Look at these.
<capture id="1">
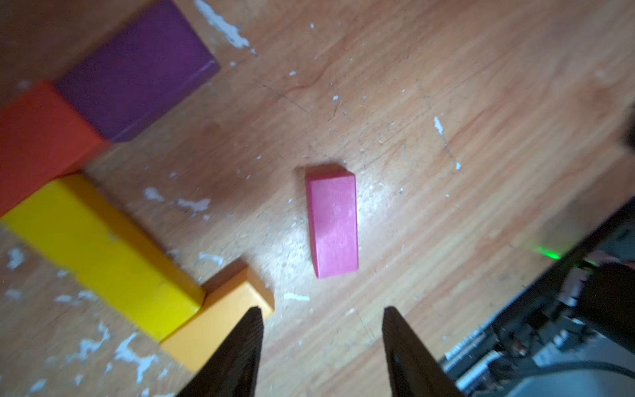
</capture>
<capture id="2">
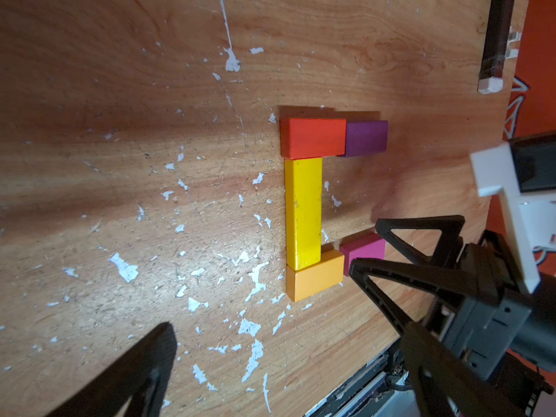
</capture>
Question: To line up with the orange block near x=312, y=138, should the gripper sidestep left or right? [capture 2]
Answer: right

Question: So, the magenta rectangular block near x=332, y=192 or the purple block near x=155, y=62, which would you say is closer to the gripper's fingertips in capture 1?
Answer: magenta rectangular block

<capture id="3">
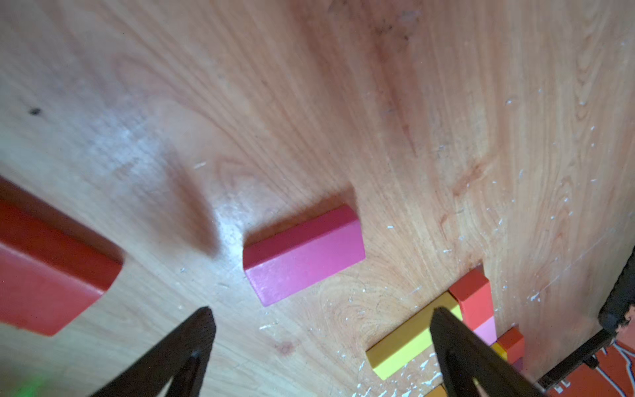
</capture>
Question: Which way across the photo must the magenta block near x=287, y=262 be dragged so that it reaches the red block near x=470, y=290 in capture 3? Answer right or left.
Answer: right

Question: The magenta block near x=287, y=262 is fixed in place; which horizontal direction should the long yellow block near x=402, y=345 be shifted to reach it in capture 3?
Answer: left

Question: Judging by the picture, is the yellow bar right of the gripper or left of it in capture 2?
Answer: right

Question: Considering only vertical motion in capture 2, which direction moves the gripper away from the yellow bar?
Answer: down

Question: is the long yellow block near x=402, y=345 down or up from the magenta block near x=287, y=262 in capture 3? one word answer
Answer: down

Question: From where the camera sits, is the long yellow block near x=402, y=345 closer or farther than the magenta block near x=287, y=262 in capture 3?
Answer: farther

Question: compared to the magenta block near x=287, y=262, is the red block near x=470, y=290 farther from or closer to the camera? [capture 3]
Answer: farther

